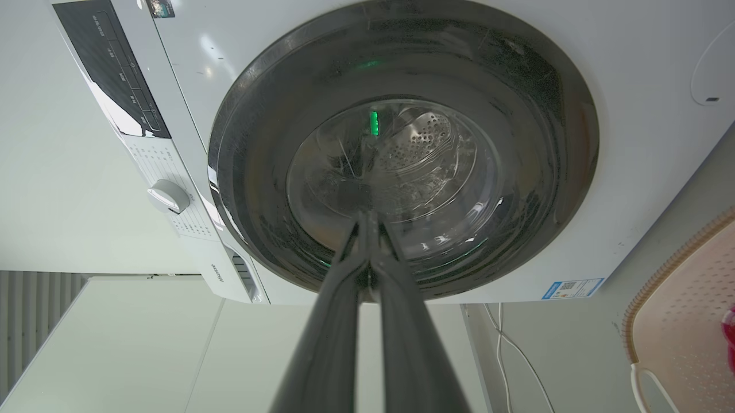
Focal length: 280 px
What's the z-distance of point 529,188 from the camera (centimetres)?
Depth: 38.1 centimetres.
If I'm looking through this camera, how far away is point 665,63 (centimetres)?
I'd say 31.3 centimetres.
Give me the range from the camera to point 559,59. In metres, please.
Roughly 0.267 metres from the viewpoint.
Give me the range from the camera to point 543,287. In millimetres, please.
Roughly 584 millimetres from the viewpoint.
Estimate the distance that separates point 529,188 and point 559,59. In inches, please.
The distance is about 6.6 inches.
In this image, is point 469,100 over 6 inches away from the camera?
yes
